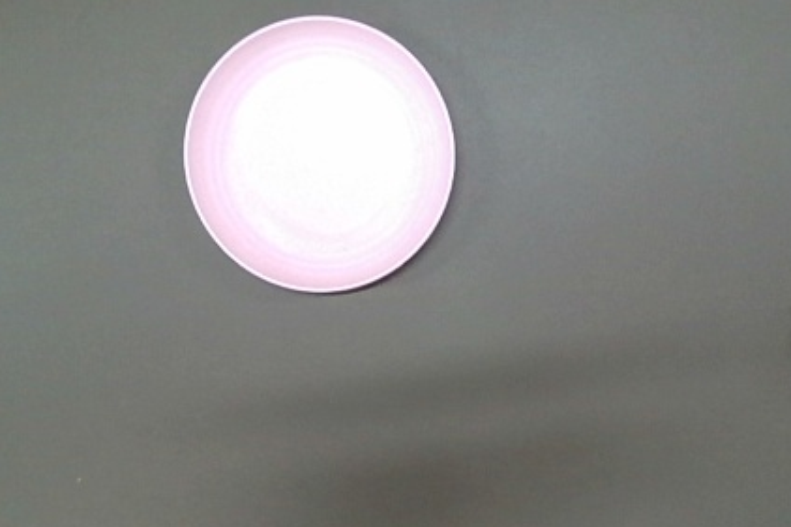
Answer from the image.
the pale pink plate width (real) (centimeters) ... 19.5
